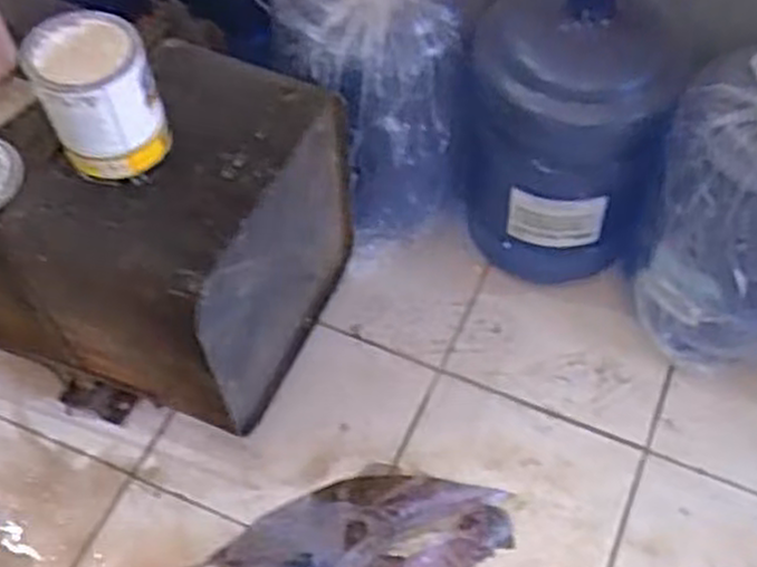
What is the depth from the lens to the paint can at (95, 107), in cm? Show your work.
Edge pixels: (61, 13), (142, 175)
Physical size parallel to the image plane ≈ 17.1 cm
Size in the image = √((142 − 61)² + (175 − 13)²) = 181 px
Focal length ≈ 840 px
Distance from the camera = focal length × physical size ÷ size in the image = 840 × 17.1 ÷ 181 = 79.4 cm
